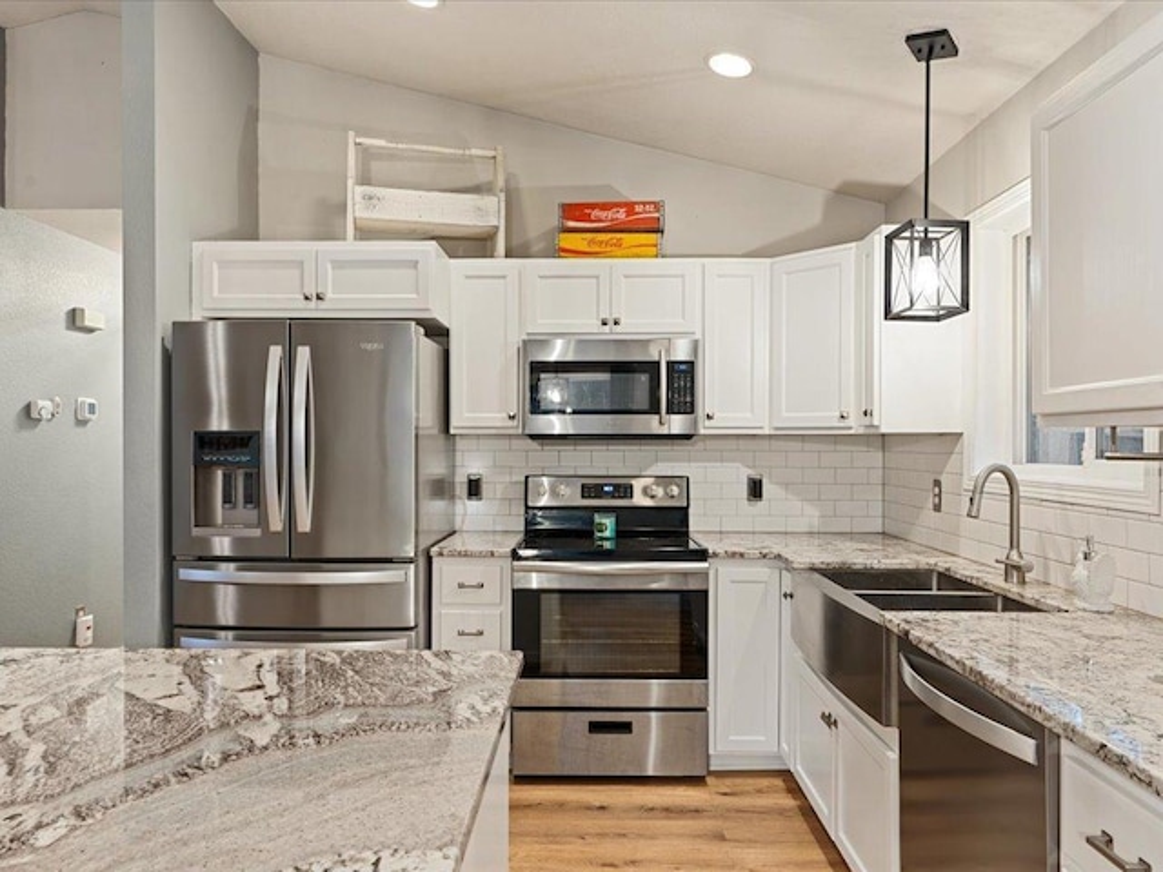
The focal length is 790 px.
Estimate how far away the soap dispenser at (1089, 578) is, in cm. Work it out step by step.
Edges: (1092, 536), (1087, 610)
Physical size ~ 18.6 cm
Size in the image = sqrt((1092 - 1087)**2 + (610 - 536)**2) = 74 px
Distance = focal length * physical size / size in the image = 790 * 18.6 / 74 = 198.6 cm
